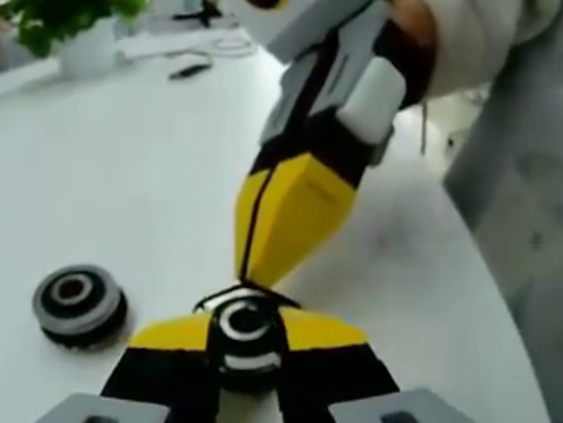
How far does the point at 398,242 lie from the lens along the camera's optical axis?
0.202 meters

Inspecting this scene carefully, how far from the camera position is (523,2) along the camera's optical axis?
0.179m

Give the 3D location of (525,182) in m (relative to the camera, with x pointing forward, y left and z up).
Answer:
(0.214, -0.179, 0.012)

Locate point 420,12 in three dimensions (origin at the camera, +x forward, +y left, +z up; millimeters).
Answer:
(167, -83, 108)

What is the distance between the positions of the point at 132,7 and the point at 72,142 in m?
0.474

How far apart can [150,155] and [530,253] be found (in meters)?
0.320

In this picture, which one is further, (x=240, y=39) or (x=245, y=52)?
(x=240, y=39)

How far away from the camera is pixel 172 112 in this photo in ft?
1.352

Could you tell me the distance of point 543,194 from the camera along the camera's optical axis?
199 millimetres

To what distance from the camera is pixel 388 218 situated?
0.222m

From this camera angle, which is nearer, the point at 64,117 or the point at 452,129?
the point at 64,117

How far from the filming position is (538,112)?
0.200 meters

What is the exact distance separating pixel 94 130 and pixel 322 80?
0.304 meters

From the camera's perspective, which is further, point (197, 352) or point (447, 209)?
point (447, 209)

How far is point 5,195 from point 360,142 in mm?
275

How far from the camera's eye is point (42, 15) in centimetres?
52.0

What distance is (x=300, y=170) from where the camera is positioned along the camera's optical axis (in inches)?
4.75
